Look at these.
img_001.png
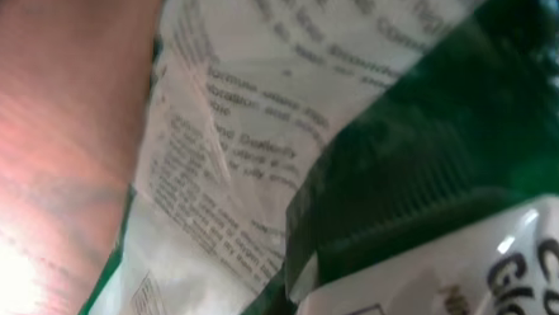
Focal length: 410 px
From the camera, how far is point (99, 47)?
34.3 centimetres
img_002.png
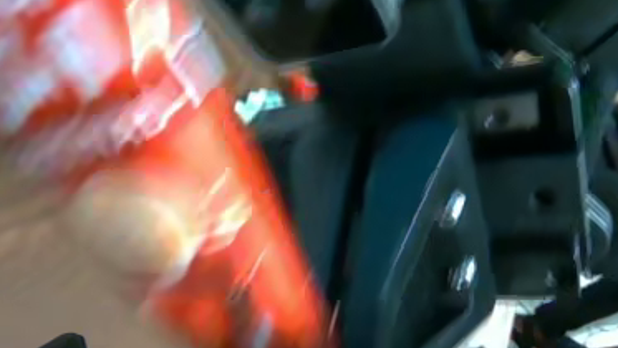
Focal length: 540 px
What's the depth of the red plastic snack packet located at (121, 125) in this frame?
6.8 centimetres
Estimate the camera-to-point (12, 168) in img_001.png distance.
31.4 centimetres
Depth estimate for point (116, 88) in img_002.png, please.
6.7 centimetres
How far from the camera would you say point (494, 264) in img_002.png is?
15.9 centimetres
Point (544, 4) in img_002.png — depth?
18.2 centimetres
